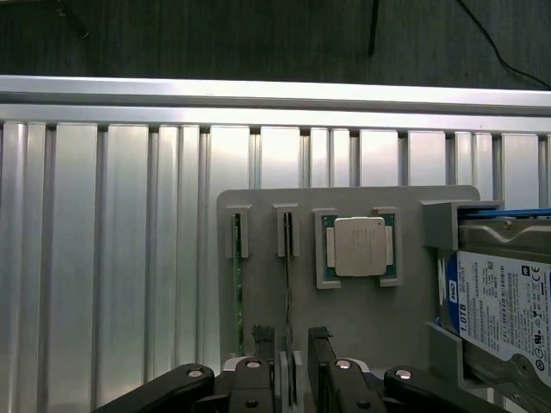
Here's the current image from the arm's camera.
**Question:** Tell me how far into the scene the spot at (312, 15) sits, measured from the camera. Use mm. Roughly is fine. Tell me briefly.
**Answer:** Maybe 1145 mm.

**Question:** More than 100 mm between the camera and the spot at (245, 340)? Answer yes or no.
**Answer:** Yes.

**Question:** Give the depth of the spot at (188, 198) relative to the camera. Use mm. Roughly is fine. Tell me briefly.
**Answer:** 265 mm.

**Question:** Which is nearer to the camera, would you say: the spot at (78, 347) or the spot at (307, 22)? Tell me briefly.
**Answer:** the spot at (78, 347)

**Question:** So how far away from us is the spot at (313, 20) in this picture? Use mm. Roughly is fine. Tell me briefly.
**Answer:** 1144 mm.

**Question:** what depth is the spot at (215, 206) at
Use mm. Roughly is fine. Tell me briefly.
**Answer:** Somewhere near 264 mm.

